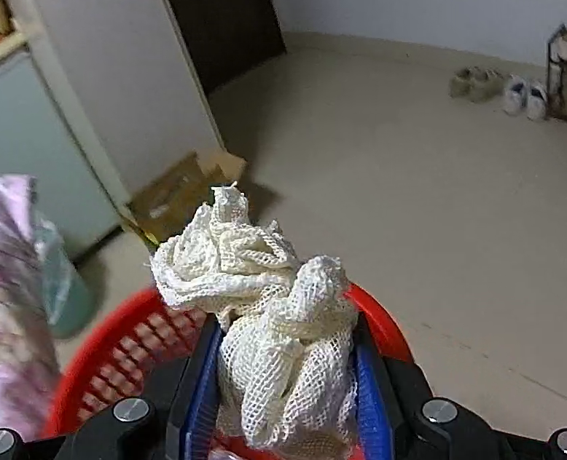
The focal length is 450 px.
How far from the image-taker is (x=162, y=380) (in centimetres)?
9.1

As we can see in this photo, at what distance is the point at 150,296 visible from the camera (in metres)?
0.275

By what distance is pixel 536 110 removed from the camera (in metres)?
1.350

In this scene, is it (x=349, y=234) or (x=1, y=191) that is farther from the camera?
(x=349, y=234)

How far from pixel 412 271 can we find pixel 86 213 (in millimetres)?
1019

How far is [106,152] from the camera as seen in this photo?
3.502 feet

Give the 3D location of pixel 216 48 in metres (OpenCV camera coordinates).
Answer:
(-0.344, -0.920, 2.131)

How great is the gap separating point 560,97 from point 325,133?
875 mm

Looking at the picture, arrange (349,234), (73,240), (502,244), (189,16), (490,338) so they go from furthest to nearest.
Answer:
(189,16) → (73,240) → (349,234) → (502,244) → (490,338)

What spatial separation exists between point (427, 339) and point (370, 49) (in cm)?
158.8

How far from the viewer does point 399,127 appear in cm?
153.8

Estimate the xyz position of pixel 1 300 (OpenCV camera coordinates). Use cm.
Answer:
(-23.2, 6.0, 31.5)

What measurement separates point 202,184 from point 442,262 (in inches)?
25.02

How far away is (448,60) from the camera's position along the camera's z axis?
5.806 feet

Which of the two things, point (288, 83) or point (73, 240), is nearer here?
point (73, 240)

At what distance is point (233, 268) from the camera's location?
10.8 cm

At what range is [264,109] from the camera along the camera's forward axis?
6.227 feet

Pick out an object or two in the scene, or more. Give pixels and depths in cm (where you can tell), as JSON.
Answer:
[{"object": "red mesh basket", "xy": [116, 374]}, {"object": "white netting", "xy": [283, 345], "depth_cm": 9.6}]
